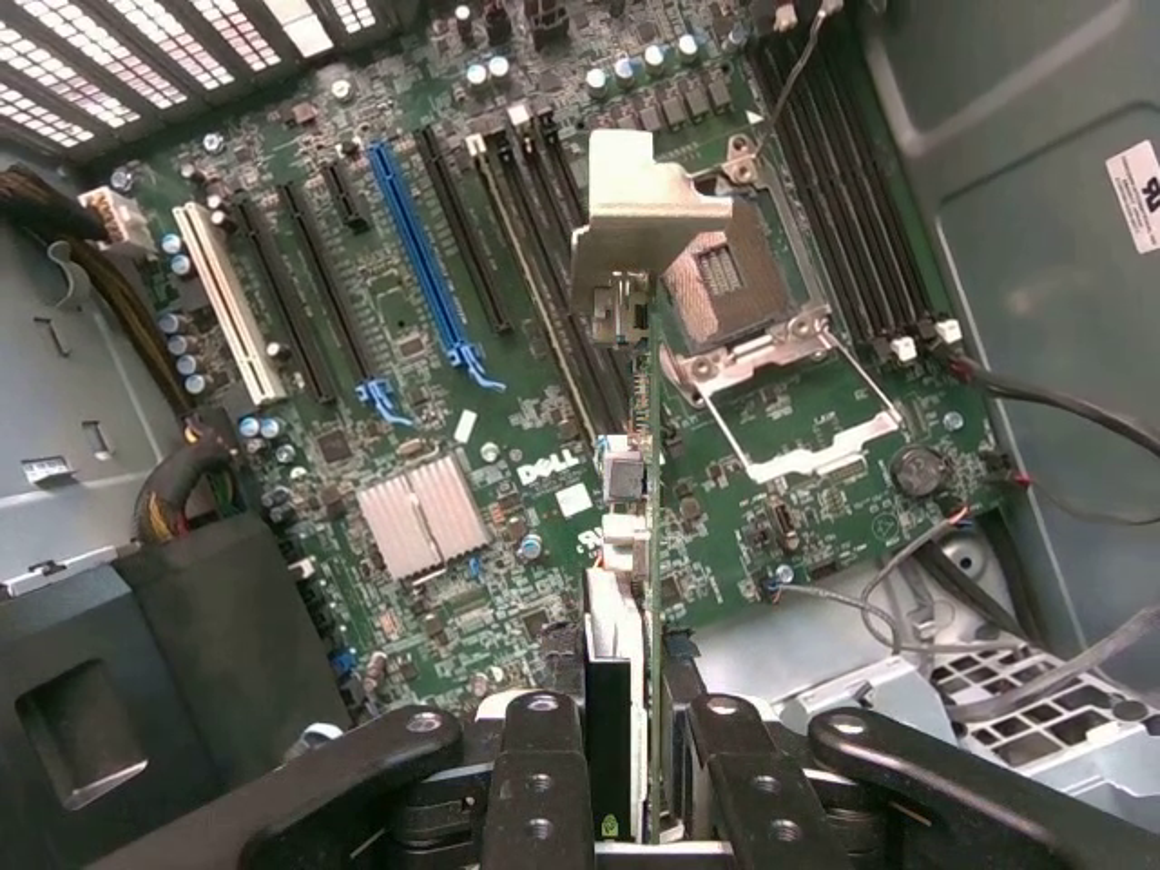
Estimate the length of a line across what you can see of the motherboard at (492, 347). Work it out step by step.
Physical size ~ 30.8 cm
Edges: (238, 439), (907, 198)
Apparent size = sqrt((907 - 238)**2 + (439 - 198)**2) = 711 px
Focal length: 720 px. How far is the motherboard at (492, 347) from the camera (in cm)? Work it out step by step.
Distance from the camera = focal length * physical size / apparent size = 720 * 30.8 / 711 = 31.2 cm
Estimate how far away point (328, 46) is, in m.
0.29
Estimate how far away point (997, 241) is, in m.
0.27
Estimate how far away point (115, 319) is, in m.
0.29
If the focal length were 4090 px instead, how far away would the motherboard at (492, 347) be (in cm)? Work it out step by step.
Distance from the camera = focal length * physical size / apparent size = 4090 * 30.8 / 711 = 177.2 cm
